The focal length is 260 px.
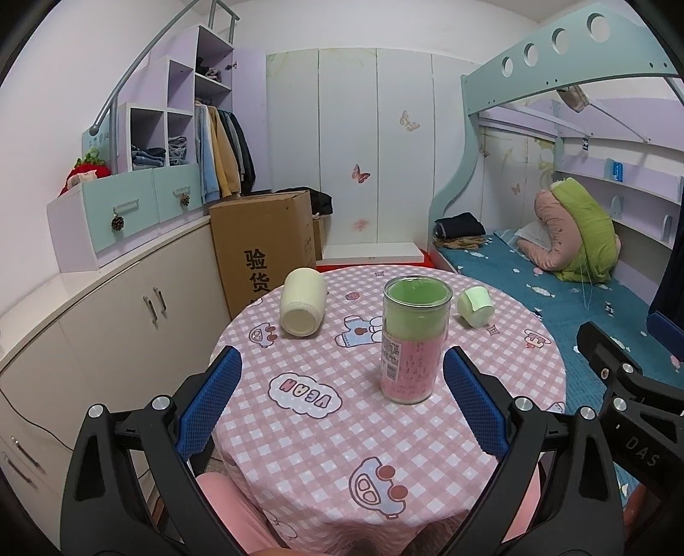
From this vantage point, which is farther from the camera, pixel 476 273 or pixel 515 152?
pixel 515 152

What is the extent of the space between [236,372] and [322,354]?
0.269m

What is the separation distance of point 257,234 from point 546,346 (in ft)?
3.668

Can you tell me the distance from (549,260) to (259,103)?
2.049 metres

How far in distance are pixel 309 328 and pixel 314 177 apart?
4.958 feet

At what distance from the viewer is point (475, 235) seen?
1544 mm

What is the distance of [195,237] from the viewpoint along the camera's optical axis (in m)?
1.019

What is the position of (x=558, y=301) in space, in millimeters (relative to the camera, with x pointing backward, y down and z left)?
(-912, 119, -1003)

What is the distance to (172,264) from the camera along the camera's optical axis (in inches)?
34.02

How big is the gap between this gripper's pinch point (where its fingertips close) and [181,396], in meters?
0.082

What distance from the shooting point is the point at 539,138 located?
1428mm

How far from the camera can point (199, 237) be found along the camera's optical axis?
1.049 meters

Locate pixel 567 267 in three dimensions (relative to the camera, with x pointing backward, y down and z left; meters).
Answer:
(-1.081, -0.044, -1.273)

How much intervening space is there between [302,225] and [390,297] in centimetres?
100.2

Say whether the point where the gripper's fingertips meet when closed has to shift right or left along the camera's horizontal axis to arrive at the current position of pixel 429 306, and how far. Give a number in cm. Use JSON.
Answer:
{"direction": "right", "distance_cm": 7.6}

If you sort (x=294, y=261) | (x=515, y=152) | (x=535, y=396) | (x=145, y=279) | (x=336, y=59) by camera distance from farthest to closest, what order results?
(x=515, y=152) → (x=336, y=59) → (x=294, y=261) → (x=145, y=279) → (x=535, y=396)

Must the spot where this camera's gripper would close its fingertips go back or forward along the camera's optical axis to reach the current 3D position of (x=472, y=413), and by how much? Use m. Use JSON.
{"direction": "back", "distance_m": 0.055}

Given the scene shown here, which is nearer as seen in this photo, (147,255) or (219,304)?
(147,255)

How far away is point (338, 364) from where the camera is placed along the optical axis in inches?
13.40

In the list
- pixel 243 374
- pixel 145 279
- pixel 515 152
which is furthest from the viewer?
pixel 515 152

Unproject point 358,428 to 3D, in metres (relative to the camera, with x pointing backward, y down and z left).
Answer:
(-0.243, 0.161, -0.016)

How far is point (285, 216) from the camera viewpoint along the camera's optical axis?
1.088 m

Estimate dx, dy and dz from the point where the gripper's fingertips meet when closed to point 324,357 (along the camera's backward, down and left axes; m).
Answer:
(-0.225, 0.080, 0.025)

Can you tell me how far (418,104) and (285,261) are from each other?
4.492 feet

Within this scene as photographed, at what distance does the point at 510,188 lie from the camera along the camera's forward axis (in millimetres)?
1631

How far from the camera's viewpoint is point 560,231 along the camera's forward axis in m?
1.089
